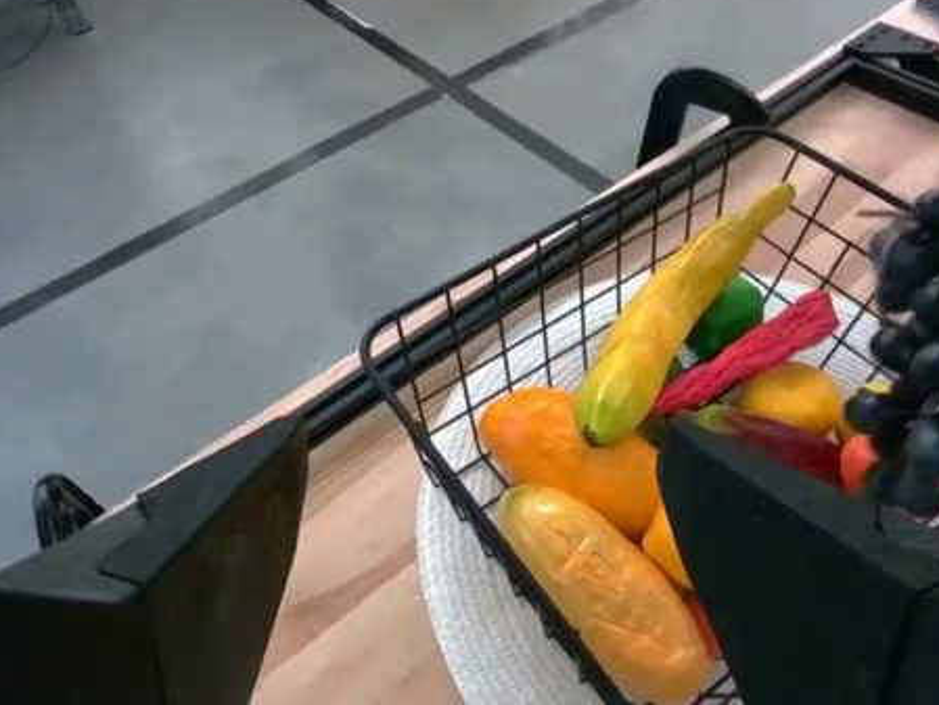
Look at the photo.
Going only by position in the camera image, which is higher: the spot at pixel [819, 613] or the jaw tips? the jaw tips
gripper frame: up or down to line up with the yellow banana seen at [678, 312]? down
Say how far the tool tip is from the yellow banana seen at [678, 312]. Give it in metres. 0.298
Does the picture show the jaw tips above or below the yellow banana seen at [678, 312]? below
